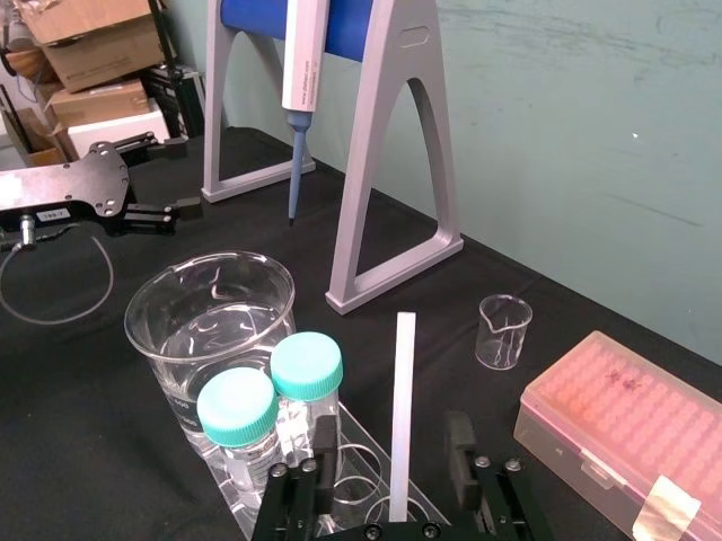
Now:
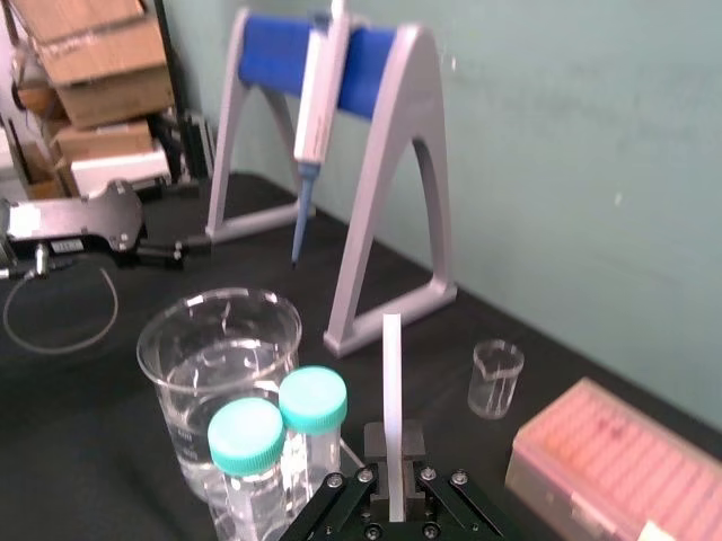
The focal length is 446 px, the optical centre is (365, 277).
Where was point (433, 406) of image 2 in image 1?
[439, 362]
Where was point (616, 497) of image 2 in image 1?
[628, 450]
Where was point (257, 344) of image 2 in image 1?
[252, 307]
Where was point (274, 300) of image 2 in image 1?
[264, 262]
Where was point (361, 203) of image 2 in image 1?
[356, 154]
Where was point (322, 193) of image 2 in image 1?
[321, 146]
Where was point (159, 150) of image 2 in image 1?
[156, 110]
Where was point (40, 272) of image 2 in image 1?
[26, 243]
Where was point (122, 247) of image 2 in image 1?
[109, 213]
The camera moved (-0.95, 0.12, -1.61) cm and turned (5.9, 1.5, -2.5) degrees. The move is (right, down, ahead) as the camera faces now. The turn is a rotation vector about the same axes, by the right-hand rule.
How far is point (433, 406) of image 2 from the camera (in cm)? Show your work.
Same point in image 1: (439, 362)
Lens distortion: small
With the camera's turn undone = (439, 362) rotated by (-5.9, -1.5, 2.5) degrees = (424, 413)
Shift in x = 424 - 433 = -9 px, too small to triangulate
Estimated depth: about 37.2 cm
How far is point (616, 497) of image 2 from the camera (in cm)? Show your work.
Same point in image 1: (628, 450)
Lens distortion: small
With the camera's turn undone = (628, 450) rotated by (-5.9, -1.5, 2.5) degrees = (616, 514)
Shift in y = 514 - 497 = 17 px
Pixels from centre = 514 - 277 = 237 px
Depth = (focal length * move down - pixels from centre * move ahead) / shift = (446 * 0.12 - 237 * (-1.61)) / 17 = (53.52 - (-381.57)) / 17 = 435.09 / 17 = 25.6 cm
